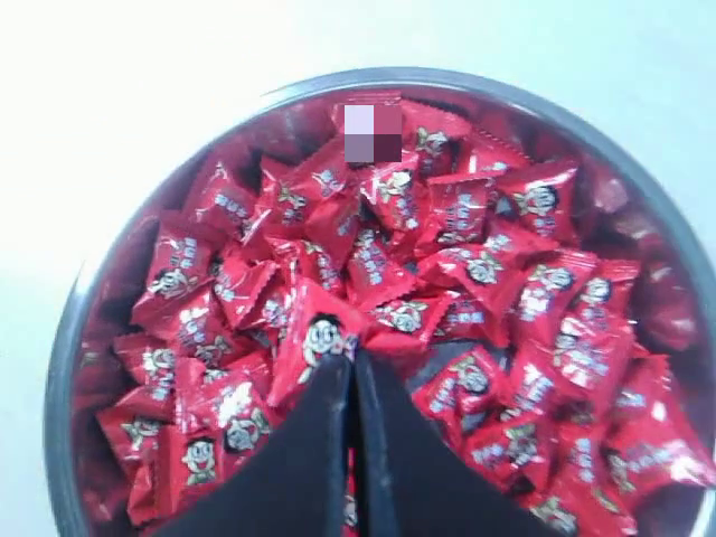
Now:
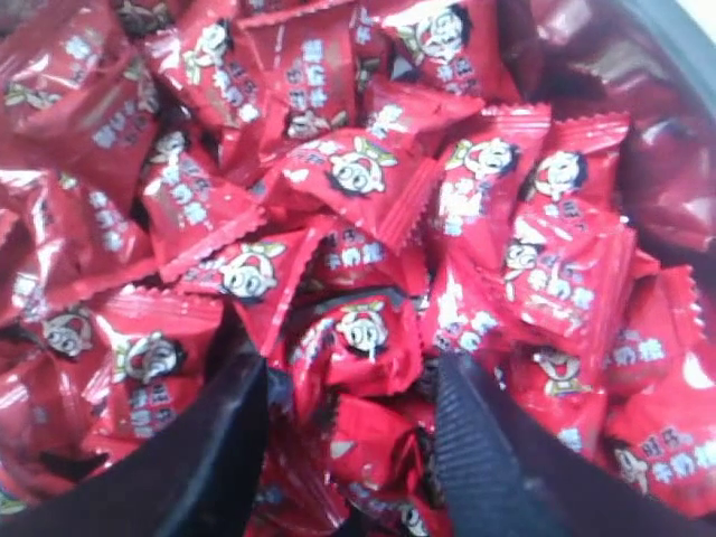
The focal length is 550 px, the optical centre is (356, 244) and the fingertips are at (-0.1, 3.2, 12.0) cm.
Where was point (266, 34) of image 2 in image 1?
[440, 187]
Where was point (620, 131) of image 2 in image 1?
[634, 271]
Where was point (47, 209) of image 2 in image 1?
[298, 265]
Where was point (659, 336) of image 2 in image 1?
[643, 392]
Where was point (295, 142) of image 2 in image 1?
[442, 246]
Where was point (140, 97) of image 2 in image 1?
[357, 209]
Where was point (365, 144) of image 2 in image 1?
[486, 255]
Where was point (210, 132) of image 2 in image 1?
[386, 231]
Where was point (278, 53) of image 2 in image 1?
[444, 198]
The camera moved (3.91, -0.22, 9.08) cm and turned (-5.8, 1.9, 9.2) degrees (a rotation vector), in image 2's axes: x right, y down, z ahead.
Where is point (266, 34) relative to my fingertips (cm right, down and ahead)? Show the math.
Match in image 1: (440, 187)
Lens distortion: small
Without the rotation = (440, 187) rotated by (5.8, -1.9, -9.2) degrees = (408, 119)
Parallax in x = 408 − 266 = 142 px
Pixels from centre = 408 − 356 = 52 px
Depth = (focal length × move right − pixels from centre × move ahead) ÷ parallax = (550 × 3.91 − 52 × 9.08) ÷ 142 = (2150.5 − 472.16) ÷ 142 = 1678.34 ÷ 142 = 11.8 cm
Right of the camera = (x − centre x) × depth ÷ focal length = (266 − 356) × 11.8 ÷ 550 = -1.9 cm
Down from the camera = (y − centre y) × depth ÷ focal length = (34 − 244) × 11.8 ÷ 550 = -4.5 cm
From the fingertips = (right, down, depth) − fingertips = (-1.9, -4.5, 11.8) − (-0.1, 3.2, 12.0) = (-1.8, -7.7, -0.2) cm
Would the fingertips close on that exact spot? no
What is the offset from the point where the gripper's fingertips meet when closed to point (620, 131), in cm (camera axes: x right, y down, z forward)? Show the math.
Match in image 1: (634, 271)
Lens distortion: small
Without the rotation = (634, 271) rotated by (5.8, -1.9, -9.2) degrees = (609, 173)
Parallax in y = 173 − 131 = 42 px
Pixels from centre = 173 − 244 = -71 px
Depth = (focal length × move down − pixels from centre × move ahead) ÷ parallax = (550 × (-0.22) − (-71) × 9.08) ÷ 42 = (-121 − (-644.68)) ÷ 42 = 523.68 ÷ 42 = 12.5 cm
Right of the camera = (x − centre x) × depth ÷ focal length = (620 − 356) × 12.5 ÷ 550 = 6.0 cm
Down from the camera = (y − centre y) × depth ÷ focal length = (131 − 244) × 12.5 ÷ 550 = -2.6 cm
From the fingertips = (right, down, depth) − fingertips = (6.0, -2.6, 12.5) − (-0.1, 3.2, 12.0) = (6.1, -5.8, 0.5) cm
Would the fingertips close on that exact spot? no
